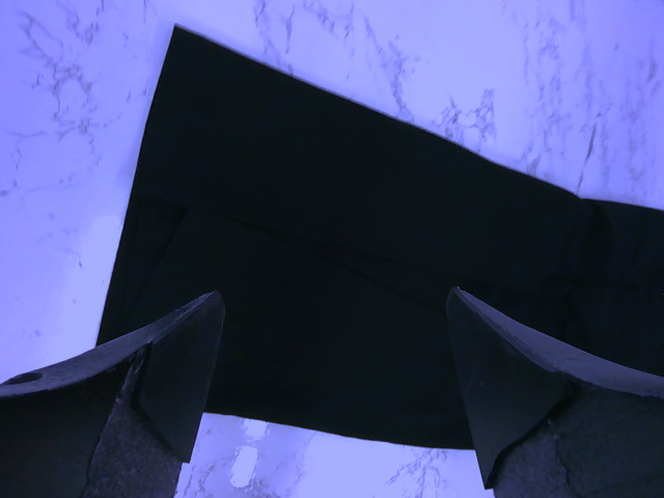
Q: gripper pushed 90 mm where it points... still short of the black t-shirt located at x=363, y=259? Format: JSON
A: {"value": true}
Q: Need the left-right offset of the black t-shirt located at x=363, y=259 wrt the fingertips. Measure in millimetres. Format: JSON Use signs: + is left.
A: {"left_mm": -24}
